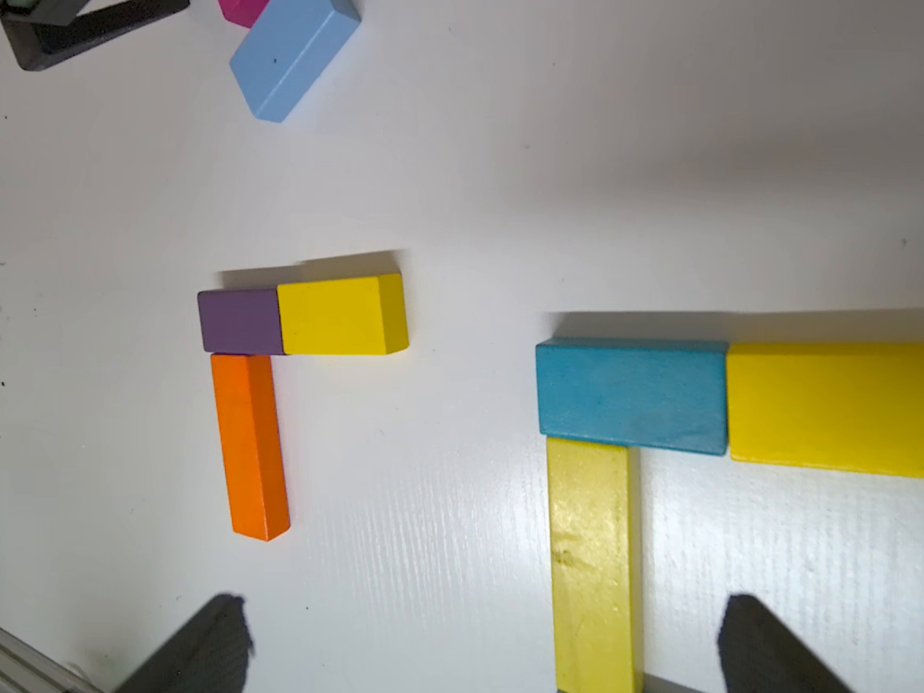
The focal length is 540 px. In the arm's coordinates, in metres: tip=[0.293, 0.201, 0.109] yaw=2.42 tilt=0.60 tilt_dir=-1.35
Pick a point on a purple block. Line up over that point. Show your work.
Purple block: at (242, 323)
Where the gripper would land: (613, 465)
Offset right in the picture ≈ -0.176 m
Offset up in the picture ≈ 0.033 m
Picture right, in the arm's axes = (cos(yaw), sin(yaw)) = (cos(2.42), sin(2.42)) = (-0.751, 0.661)
Picture up, in the arm's axes = (-sin(yaw), cos(yaw)) = (-0.661, -0.751)
Move = offset right * picture right + offset up * picture up = -0.176 * (-0.751, 0.661) + 0.033 * (-0.661, -0.751) = (0.110, -0.141) m
Goal = tip + move = (0.293, 0.201) + (0.110, -0.141) = (0.403, 0.060) m
Distance to move = sqrt(0.110^2 + (-0.141)^2) = 0.179 m
Lined up to begin with (within 0.02 m)? 0.179 >= 0.02, so no
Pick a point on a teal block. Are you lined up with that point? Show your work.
Teal block: at (621, 392)
Where the gripper would land: (613, 465)
Offset right in the picture ≈ 0.003 m
Offset up in the picture ≈ 0.024 m
Picture right, in the arm's axes = (cos(yaw), sin(yaw)) = (cos(2.42), sin(2.42)) = (-0.751, 0.661)
Picture up, in the arm's axes = (-sin(yaw), cos(yaw)) = (-0.661, -0.751)
Move = offset right * picture right + offset up * picture up = 0.003 * (-0.751, 0.661) + 0.024 * (-0.661, -0.751) = (-0.018, -0.016) m
Goal = tip + move = (0.293, 0.201) + (-0.018, -0.016) = (0.275, 0.185) m
Distance to move = sqrt((-0.018)^2 + (-0.016)^2) = 0.024 m
Lined up (within 0.02 m)? 0.024 >= 0.02, so no
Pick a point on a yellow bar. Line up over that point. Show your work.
Yellow bar: at (594, 513)
Where the gripper would land: (613, 465)
Offset right in the picture ≈ -0.006 m
Offset up in the picture ≈ -0.016 m
Picture right, in the arm's axes = (cos(yaw), sin(yaw)) = (cos(2.42), sin(2.42)) = (-0.751, 0.661)
Picture up, in the arm's axes = (-sin(yaw), cos(yaw)) = (-0.661, -0.751)
Move = offset right * picture right + offset up * picture up = -0.006 * (-0.751, 0.661) + (-0.016) * (-0.661, -0.751) = (0.015, 0.008) m
Goal = tip + move = (0.293, 0.201) + (0.015, 0.008) = (0.308, 0.209) m
Distance to move = sqrt(0.015^2 + 0.008^2) = 0.017 m
Lined up to begin with (within 0.02 m)? 0.017 < 0.02, so yes
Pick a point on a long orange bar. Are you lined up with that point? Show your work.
Long orange bar: at (242, 372)
Where the gripper would land: (613, 465)
Offset right in the picture ≈ -0.179 m
Offset up in the picture ≈ 0.010 m
Picture right, in the arm's axes = (cos(yaw), sin(yaw)) = (cos(2.42), sin(2.42)) = (-0.751, 0.661)
Picture up, in the arm's axes = (-sin(yaw), cos(yaw)) = (-0.661, -0.751)
Move = offset right * picture right + offset up * picture up = -0.179 * (-0.751, 0.661) + 0.010 * (-0.661, -0.751) = (0.128, -0.126) m
Goal = tip + move = (0.293, 0.201) + (0.128, -0.126) = (0.421, 0.075) m
Distance to move = sqrt(0.128^2 + (-0.126)^2) = 0.180 m
Lined up (within 0.02 m)? 0.180 >= 0.02, so no
